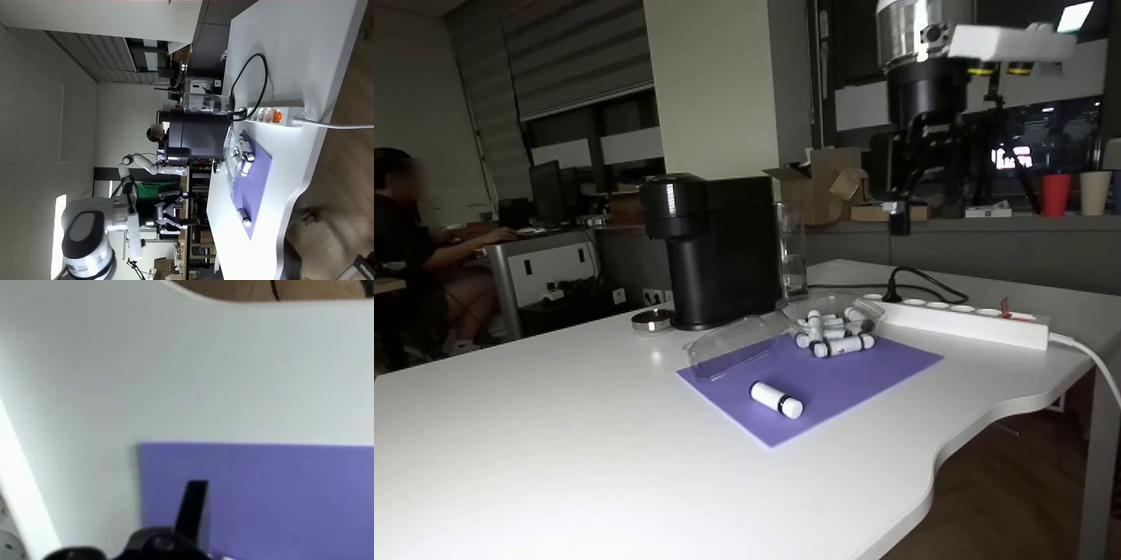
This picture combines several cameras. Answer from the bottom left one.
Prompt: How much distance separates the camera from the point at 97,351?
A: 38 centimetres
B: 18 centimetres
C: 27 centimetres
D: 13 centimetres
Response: A: 38 centimetres

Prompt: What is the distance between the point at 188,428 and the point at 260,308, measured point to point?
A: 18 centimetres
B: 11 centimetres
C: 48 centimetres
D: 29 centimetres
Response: B: 11 centimetres

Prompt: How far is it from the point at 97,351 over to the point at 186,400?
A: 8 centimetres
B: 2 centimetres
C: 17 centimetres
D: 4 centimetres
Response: A: 8 centimetres

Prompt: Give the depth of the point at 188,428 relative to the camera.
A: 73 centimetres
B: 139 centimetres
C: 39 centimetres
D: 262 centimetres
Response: C: 39 centimetres

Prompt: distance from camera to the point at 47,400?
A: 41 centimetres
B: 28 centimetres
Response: A: 41 centimetres

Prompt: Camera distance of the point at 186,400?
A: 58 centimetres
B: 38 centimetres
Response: B: 38 centimetres

